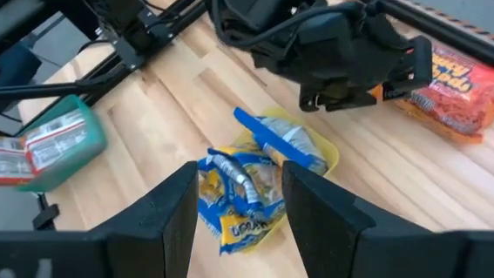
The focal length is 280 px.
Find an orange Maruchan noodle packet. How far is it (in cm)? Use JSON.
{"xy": [454, 105], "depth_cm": 37.3}
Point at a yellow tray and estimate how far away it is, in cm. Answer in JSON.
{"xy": [326, 146], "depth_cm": 37.4}
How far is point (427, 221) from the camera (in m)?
0.36
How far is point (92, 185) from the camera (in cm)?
55.2
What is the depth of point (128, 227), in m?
0.06
